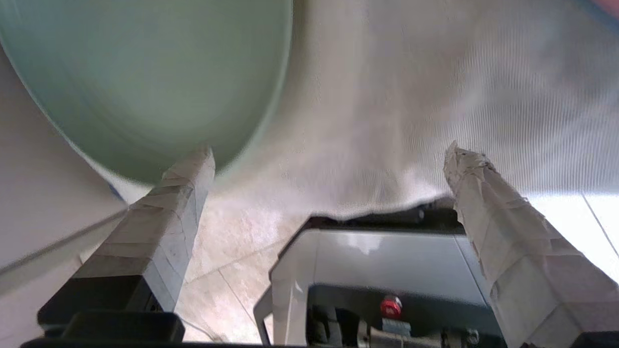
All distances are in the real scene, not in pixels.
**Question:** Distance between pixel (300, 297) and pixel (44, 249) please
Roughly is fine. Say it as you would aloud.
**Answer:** thirty-eight centimetres

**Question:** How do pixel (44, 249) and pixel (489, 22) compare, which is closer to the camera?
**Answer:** pixel (489, 22)

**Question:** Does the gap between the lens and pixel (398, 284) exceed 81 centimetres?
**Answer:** no

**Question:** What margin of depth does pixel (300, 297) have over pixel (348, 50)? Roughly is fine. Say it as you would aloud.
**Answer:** forty-one centimetres

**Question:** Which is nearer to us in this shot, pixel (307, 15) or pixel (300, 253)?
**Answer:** pixel (307, 15)

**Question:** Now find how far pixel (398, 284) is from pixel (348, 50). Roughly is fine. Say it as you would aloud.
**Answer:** thirty-eight centimetres

